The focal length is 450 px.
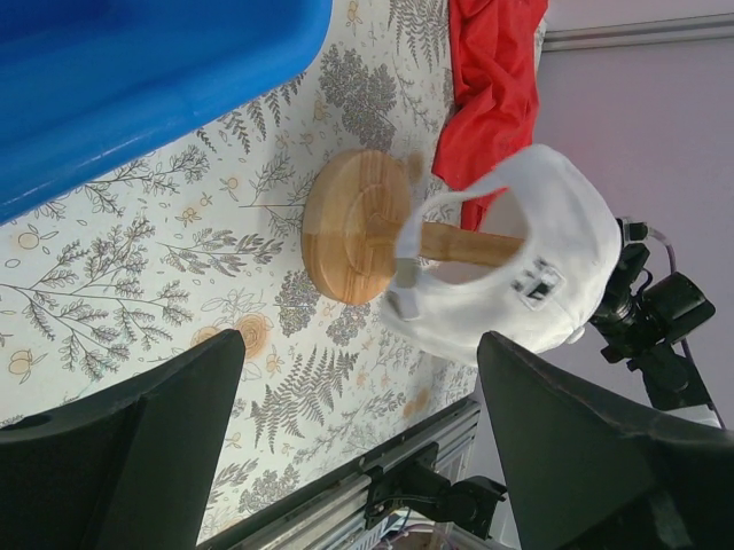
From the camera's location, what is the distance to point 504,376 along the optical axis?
0.398 ft

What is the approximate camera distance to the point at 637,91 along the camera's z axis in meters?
0.774

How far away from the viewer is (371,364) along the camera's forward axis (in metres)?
0.546

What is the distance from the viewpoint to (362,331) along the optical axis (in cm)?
51.5

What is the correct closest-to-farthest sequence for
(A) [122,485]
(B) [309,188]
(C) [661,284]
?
(A) [122,485]
(B) [309,188]
(C) [661,284]

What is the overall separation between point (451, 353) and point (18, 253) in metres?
0.276

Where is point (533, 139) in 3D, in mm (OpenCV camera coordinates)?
(323, -281, 875)

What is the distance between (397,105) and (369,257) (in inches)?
6.72

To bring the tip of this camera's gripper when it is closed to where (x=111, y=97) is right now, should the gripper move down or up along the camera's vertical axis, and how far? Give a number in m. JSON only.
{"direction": "up", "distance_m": 0.080}

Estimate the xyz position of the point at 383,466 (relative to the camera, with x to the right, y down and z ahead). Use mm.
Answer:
(19, 263, 629)

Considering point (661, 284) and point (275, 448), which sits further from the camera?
point (661, 284)

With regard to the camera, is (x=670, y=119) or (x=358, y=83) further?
(x=670, y=119)

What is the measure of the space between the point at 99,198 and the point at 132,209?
2.0 cm

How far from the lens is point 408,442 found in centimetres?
70.0

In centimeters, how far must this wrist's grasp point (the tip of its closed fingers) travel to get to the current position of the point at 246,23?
15.3

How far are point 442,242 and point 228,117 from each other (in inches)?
7.47

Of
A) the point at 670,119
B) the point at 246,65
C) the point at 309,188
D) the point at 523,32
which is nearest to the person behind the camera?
the point at 246,65

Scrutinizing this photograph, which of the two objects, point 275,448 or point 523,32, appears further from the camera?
point 523,32

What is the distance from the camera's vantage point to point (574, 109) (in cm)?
83.2

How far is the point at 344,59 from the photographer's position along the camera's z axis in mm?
400

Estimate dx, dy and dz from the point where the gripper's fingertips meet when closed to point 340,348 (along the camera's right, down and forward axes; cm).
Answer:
(-2.9, 5.5, 33.6)

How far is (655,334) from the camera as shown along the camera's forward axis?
53.1 cm

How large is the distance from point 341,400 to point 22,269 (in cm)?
34.5

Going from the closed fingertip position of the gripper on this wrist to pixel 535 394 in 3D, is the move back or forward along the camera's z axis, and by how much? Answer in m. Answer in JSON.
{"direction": "back", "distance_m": 0.050}

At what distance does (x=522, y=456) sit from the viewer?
107 millimetres

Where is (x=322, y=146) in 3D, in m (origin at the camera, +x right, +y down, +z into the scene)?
(-0.042, -0.121, 0.399)

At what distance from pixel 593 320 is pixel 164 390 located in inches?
21.49
